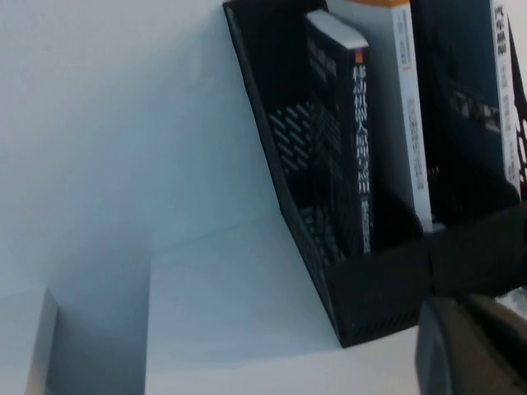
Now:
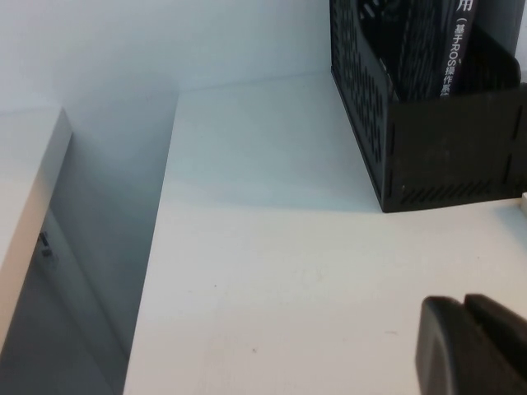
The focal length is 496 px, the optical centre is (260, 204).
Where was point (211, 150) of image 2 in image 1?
[188, 309]
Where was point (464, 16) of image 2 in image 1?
[365, 195]
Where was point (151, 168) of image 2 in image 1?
[137, 322]
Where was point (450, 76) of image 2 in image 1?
[367, 235]
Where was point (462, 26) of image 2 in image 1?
[366, 202]
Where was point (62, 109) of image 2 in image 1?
[47, 290]
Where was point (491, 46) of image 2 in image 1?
[396, 201]
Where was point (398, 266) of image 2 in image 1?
out of view
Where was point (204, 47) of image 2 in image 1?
[169, 214]
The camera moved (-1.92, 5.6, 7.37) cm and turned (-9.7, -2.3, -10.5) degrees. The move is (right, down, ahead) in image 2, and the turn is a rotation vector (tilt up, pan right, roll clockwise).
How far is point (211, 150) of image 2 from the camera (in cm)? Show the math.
Match in image 1: (188, 309)
Lens distortion: small
Without the rotation = (188, 309) rotated by (9.7, 2.3, 10.5) degrees = (199, 211)
Parallax in y = 211 - 150 = 61 px
Pixels from centre = 211 - 204 = 7 px
Depth = (focal length × move down - pixels from centre × move ahead) / parallax = (496 × 5.6 - 7 × 7.37) / 61 = (2777.6 - 51.59) / 61 = 2726.01 / 61 = 44.7 cm
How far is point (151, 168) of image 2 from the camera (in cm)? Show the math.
Match in image 1: (137, 322)
Lens distortion: small
Without the rotation = (137, 322) rotated by (9.7, 2.3, 10.5) degrees = (149, 214)
Parallax in y = 214 - 168 = 46 px
Pixels from centre = 214 - 204 = 10 px
Depth = (focal length × move down - pixels from centre × move ahead) / parallax = (496 × 5.6 - 10 × 7.37) / 46 = (2777.6 - 73.7) / 46 = 2703.9 / 46 = 58.8 cm
